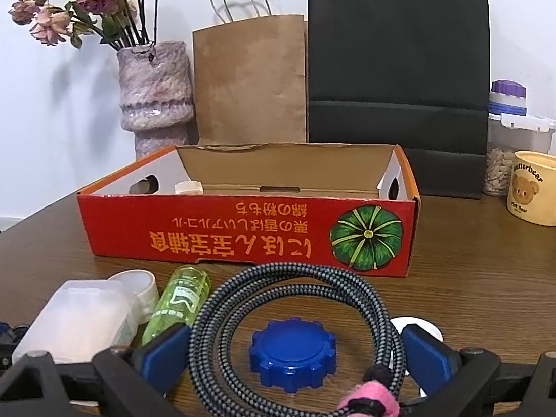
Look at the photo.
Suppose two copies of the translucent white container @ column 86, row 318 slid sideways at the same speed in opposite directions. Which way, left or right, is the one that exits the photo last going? right
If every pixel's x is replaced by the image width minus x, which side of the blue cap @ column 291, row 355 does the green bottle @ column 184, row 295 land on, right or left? right
